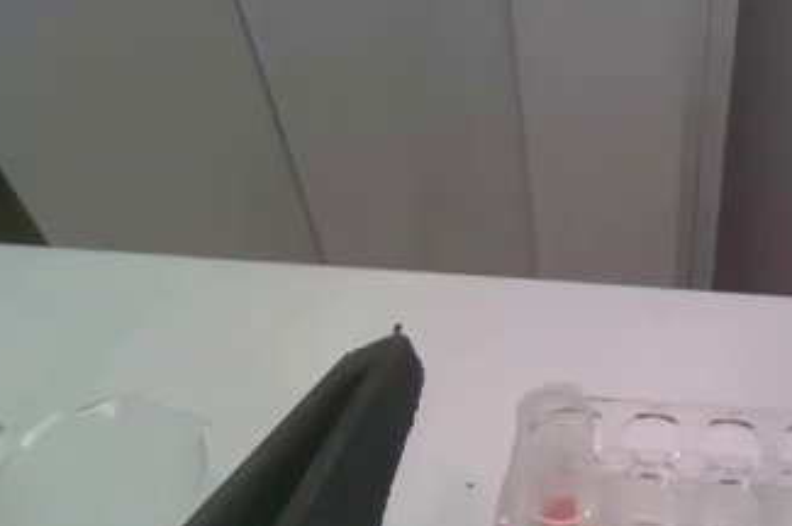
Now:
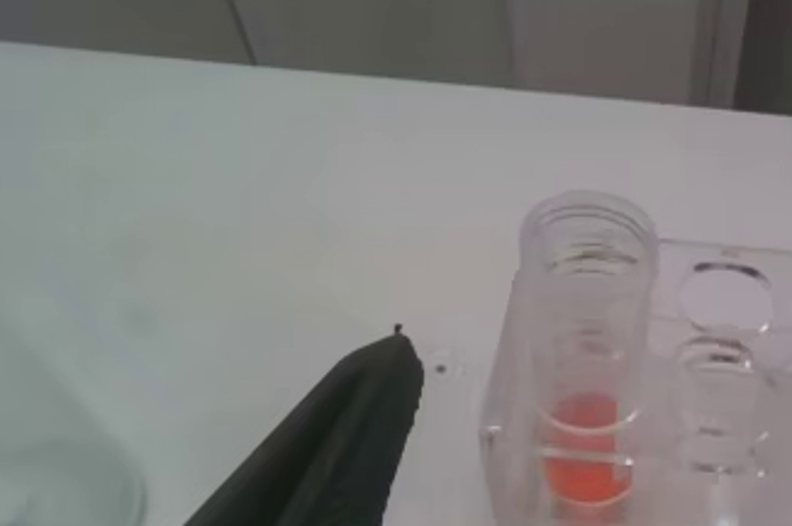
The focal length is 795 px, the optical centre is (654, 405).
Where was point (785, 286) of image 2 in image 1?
[692, 427]
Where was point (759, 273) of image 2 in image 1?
[674, 420]
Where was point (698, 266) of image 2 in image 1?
[636, 416]
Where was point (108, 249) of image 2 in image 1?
[243, 404]
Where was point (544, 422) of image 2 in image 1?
[535, 517]
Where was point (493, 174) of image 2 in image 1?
[507, 344]
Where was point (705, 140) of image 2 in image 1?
[660, 314]
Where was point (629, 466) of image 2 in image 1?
out of view
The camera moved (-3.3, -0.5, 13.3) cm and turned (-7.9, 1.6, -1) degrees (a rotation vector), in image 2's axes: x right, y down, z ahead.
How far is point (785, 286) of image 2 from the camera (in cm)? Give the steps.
In image 1: (692, 427)
Lens distortion: small
With the camera's turn undone = (692, 427) rotated by (7.9, -1.6, 1) degrees = (670, 318)
Parallax in x = 670 - 785 = -115 px
Pixels from centre = 670 - 654 = 16 px
Depth = (focal length * move right - pixels from centre * move ahead) / parallax = (795 * (-3.3) - 16 * 13.3) / (-115) = (-2623.5 - 212.8) / (-115) = -2836.3 / (-115) = 24.7 cm
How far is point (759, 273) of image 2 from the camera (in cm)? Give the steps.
In image 1: (674, 420)
Lens distortion: small
With the camera's turn undone = (674, 420) rotated by (7.9, -1.6, 1) degrees = (653, 310)
Parallax in x = 653 - 759 = -106 px
Pixels from centre = 653 - 654 = -1 px
Depth = (focal length * move right - pixels from centre * move ahead) / parallax = (795 * (-3.3) - (-1) * 13.3) / (-106) = (-2623.5 - (-13.3)) / (-106) = -2610.2 / (-106) = 24.6 cm
